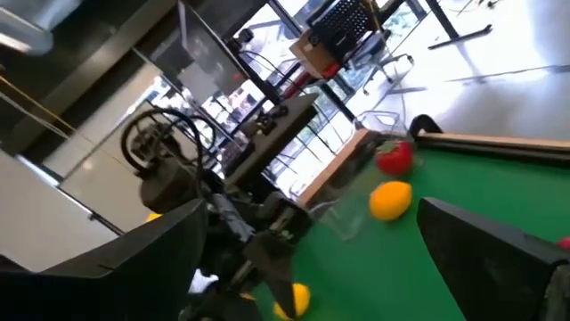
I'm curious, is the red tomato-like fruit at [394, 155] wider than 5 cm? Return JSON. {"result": true}
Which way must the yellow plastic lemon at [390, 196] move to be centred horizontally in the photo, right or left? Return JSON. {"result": "left"}
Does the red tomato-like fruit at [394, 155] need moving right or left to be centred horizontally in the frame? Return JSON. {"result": "left"}
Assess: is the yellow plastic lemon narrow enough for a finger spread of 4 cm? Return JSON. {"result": false}
